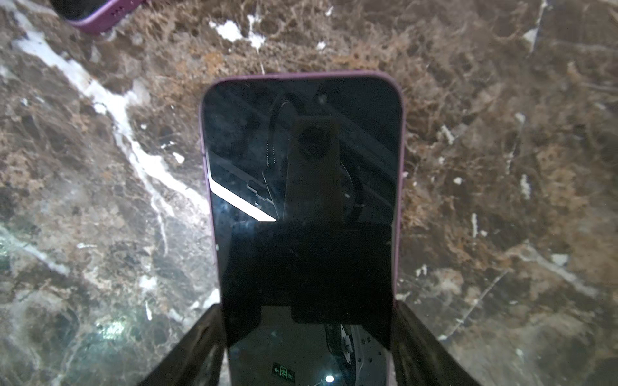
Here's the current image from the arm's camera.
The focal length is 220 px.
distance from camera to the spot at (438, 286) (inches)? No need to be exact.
approximately 4 inches
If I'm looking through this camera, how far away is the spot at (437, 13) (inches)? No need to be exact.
approximately 4 inches
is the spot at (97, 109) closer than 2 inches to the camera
no
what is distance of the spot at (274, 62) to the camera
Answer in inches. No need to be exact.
approximately 4 inches
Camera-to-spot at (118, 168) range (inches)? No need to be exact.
approximately 4 inches
